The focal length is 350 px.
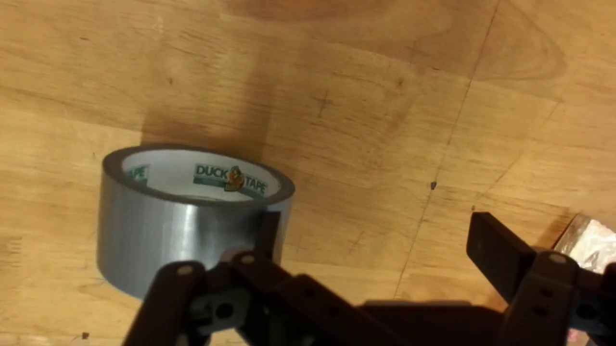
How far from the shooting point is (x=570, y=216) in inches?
11.72

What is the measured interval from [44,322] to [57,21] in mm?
194

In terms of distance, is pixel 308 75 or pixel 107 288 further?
pixel 107 288

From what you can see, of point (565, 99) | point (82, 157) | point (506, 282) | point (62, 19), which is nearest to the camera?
point (506, 282)

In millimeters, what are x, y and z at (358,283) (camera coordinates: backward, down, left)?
(-279, 86, -39)

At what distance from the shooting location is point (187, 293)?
97mm

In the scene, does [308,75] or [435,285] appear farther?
[435,285]

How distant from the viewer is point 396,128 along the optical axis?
0.240 meters

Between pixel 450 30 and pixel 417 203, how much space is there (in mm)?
121

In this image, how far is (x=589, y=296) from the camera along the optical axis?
0.110 m

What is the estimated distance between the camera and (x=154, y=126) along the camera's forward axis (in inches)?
8.27

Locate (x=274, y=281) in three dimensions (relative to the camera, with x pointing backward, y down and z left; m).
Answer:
(-0.102, 0.031, 0.010)

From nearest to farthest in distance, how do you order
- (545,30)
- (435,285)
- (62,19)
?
(62,19), (545,30), (435,285)

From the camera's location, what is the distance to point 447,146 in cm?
25.3

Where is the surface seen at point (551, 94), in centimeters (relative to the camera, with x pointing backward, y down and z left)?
(-25.4, -5.8, -17.4)

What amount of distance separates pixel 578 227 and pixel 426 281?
13.4cm

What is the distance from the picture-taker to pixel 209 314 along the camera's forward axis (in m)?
0.111

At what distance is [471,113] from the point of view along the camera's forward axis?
0.247 metres

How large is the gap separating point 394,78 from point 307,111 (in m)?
0.061

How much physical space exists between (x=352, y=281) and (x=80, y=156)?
206 millimetres

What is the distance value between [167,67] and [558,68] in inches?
10.25

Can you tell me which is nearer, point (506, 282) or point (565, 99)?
point (506, 282)

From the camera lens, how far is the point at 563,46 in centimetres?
24.3
